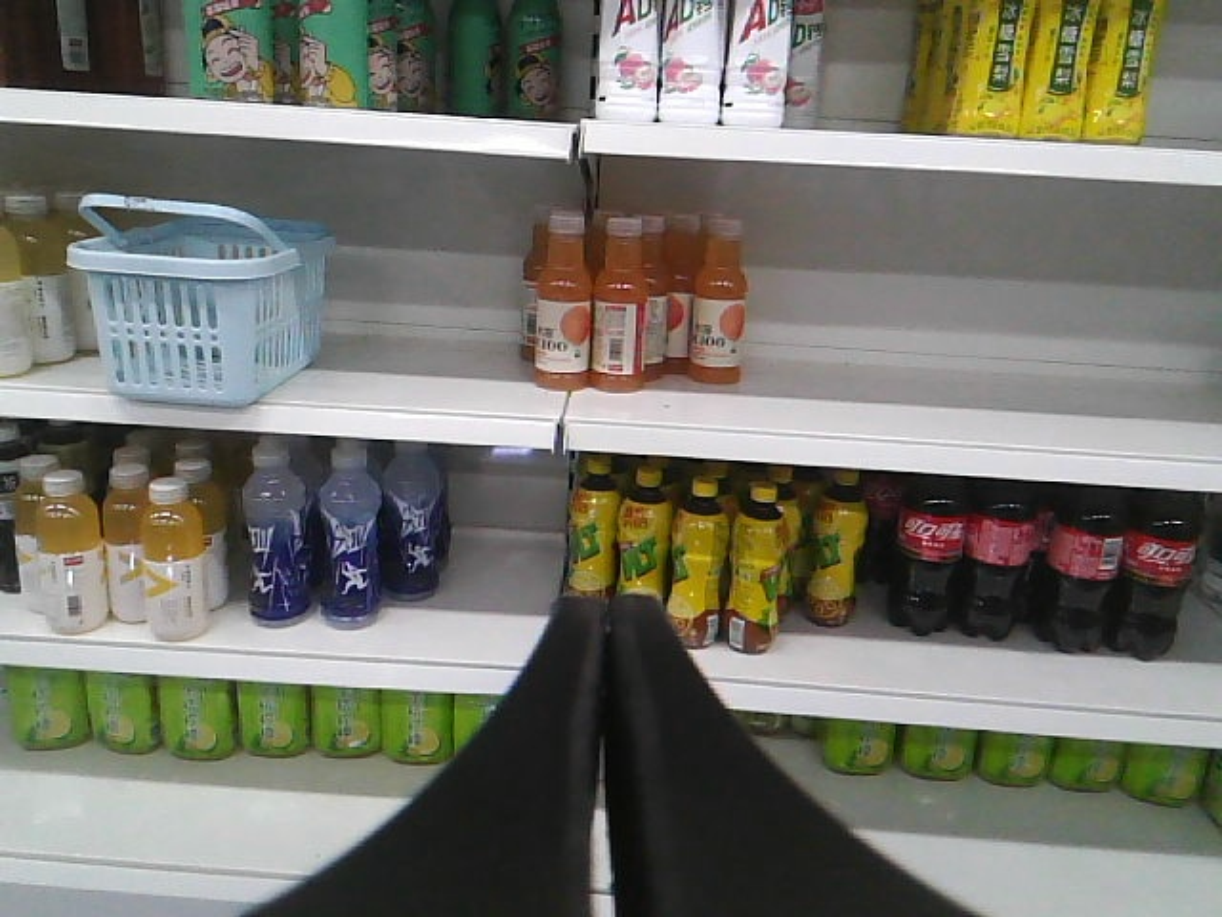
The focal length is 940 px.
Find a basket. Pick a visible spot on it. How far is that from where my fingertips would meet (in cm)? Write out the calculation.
Where the fingertips would meet: at (606, 664), depth ≈ 12.0 cm
Basket: at (191, 306), depth ≈ 92.0 cm
Ahead = object depth - fingertip depth = 92.0 - 12.0 = 80.0 cm
Right of the fingertips ≈ -40.0 cm
Down from the fingertips ≈ -14.9 cm
Distance = √(ahead² + right² + down²) = √(80.0² + (-40.0)² + (-14.9)²) = 90.7 cm
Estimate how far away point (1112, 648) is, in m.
1.18
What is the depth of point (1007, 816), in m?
1.24
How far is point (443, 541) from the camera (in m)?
1.27
